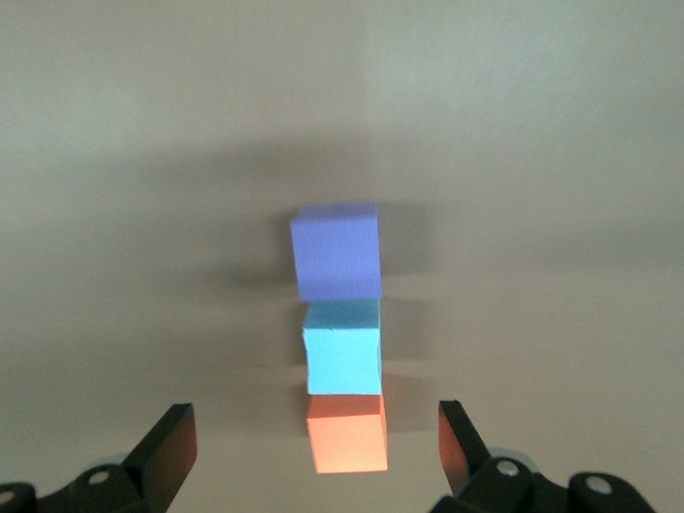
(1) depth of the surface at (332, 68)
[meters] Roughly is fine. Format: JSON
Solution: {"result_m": 0.30}
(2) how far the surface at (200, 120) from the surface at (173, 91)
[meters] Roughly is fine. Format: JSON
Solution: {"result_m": 0.03}
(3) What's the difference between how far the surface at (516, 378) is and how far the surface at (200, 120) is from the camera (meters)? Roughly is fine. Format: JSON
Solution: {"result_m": 0.06}
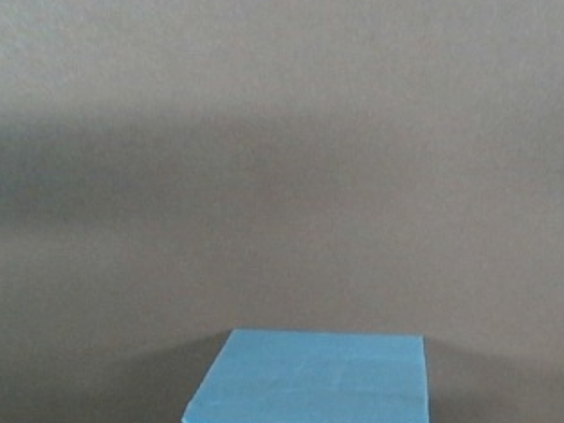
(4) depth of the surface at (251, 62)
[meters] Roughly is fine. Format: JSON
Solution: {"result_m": 0.20}
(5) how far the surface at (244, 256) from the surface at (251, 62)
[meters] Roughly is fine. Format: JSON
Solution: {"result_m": 0.06}
